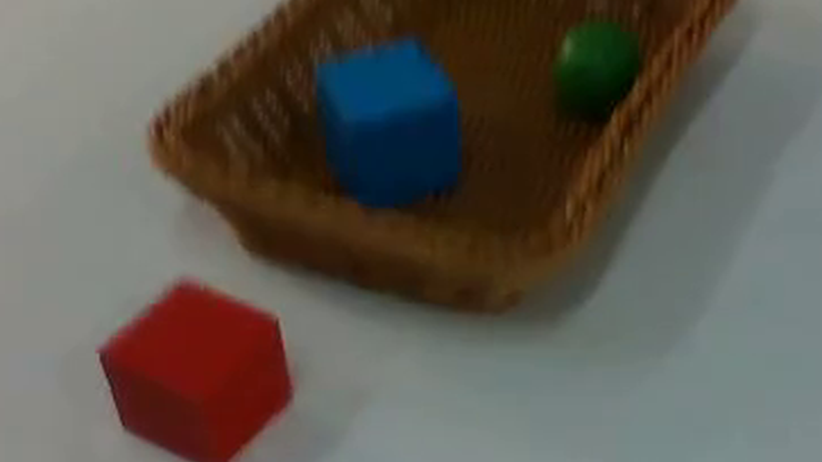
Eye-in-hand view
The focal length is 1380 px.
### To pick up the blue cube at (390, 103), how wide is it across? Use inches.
2.3 inches or so.

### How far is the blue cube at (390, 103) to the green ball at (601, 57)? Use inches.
Somewhere around 4.4 inches.

